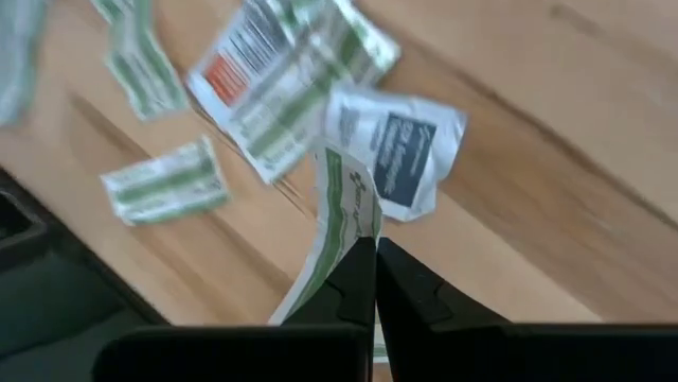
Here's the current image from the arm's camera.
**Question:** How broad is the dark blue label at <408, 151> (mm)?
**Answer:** 20mm

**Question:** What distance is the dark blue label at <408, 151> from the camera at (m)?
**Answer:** 0.139m

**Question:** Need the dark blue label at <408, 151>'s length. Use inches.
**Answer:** 1.4in

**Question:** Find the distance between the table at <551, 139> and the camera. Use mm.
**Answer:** 121mm

